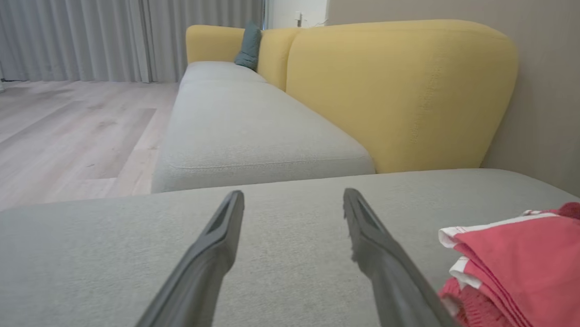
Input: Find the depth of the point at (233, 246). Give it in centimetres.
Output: 8.3 cm, roughly.
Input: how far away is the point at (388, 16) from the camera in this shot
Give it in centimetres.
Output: The depth is 114.0 cm.
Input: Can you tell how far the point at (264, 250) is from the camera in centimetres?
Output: Close to 26.9 cm.
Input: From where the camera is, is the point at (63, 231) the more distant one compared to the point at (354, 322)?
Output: Yes.
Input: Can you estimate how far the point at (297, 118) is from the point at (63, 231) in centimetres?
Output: It comes to 64.5 cm.
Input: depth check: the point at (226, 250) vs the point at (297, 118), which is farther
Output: I think the point at (297, 118).
